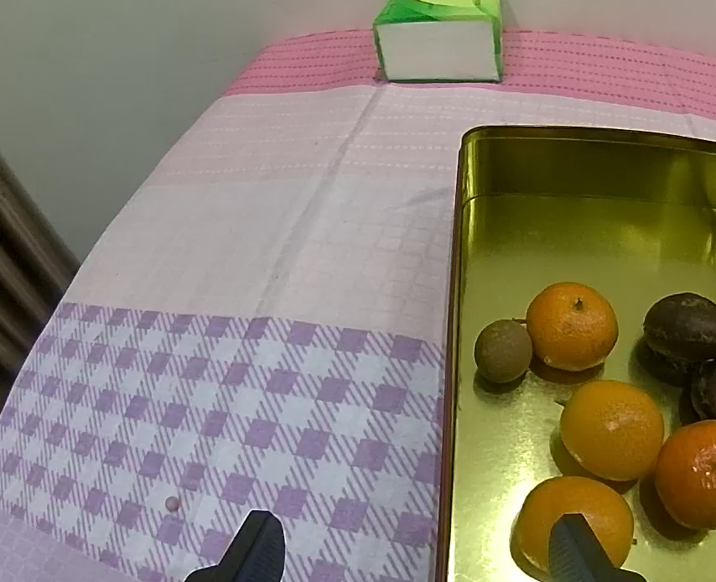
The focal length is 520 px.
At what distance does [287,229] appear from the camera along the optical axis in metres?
0.299

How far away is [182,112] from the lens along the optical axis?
0.661 meters

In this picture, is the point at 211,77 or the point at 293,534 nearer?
the point at 293,534

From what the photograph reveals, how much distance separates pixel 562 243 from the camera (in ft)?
0.827

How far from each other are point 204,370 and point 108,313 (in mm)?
94

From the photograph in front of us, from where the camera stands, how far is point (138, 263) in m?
0.314

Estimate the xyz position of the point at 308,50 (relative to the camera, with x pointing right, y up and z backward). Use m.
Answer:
(-0.055, 0.251, -0.493)

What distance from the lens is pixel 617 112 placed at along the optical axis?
335 millimetres

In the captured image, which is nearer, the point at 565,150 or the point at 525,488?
the point at 525,488

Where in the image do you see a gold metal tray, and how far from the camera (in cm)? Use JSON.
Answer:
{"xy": [614, 162], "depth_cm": 24.9}

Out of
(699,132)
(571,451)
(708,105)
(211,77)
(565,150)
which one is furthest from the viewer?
(211,77)

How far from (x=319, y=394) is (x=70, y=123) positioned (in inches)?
29.46

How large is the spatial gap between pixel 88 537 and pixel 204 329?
0.121 meters

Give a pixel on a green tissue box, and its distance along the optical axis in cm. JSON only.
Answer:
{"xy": [441, 26], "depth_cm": 35.8}

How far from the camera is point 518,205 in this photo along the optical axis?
0.275m

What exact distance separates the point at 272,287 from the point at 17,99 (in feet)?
2.485

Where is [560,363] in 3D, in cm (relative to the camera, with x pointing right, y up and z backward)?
(8.2, -2.8, -19.5)

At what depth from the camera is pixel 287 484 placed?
198 millimetres

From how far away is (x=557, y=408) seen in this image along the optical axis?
19.4 cm
